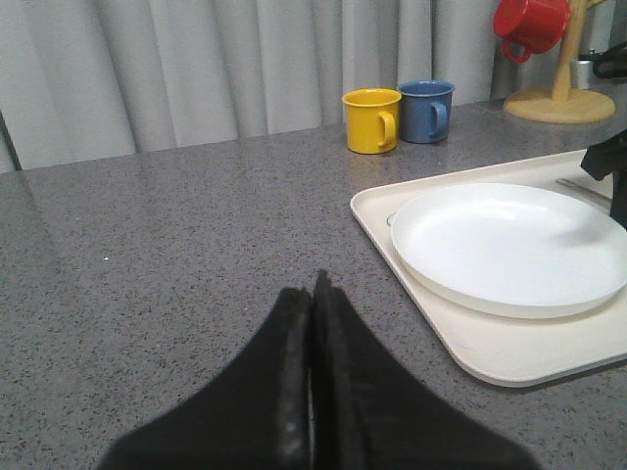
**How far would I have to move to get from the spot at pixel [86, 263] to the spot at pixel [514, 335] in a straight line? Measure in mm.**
364 millimeters

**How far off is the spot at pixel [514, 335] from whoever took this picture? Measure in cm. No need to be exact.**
32 centimeters

